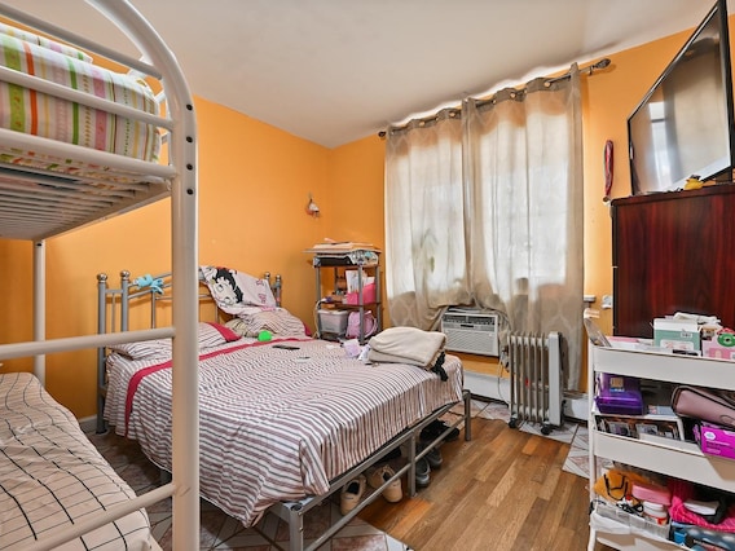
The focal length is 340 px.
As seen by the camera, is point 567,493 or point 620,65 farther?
point 620,65

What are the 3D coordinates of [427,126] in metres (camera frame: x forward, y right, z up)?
(3.15, 0.56, 1.39)

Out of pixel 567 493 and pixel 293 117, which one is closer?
pixel 567 493

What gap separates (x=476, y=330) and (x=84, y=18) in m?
3.40

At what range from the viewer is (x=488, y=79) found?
2693 millimetres

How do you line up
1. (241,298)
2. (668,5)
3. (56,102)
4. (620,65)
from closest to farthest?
(56,102) → (668,5) → (620,65) → (241,298)

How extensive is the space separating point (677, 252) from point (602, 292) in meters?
1.18

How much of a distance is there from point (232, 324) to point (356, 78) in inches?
89.7

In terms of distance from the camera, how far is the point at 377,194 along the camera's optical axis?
3688 millimetres

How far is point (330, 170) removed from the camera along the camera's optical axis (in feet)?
13.6

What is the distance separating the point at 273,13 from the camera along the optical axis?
6.69 ft

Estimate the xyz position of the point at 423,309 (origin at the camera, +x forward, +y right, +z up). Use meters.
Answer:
(3.15, 0.53, -0.32)

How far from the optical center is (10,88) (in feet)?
1.75

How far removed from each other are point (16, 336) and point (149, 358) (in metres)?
0.86

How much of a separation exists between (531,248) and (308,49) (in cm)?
215

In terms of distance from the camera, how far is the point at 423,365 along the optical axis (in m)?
1.90

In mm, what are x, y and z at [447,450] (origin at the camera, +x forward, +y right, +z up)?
(2129, 505, -1105)

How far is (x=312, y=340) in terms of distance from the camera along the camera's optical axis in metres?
2.90

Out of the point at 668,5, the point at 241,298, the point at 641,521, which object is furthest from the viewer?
the point at 241,298

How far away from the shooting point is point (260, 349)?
2486 mm

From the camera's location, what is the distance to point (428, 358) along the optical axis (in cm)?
190

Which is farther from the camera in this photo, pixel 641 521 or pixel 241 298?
pixel 241 298

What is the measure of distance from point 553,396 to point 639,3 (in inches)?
98.5
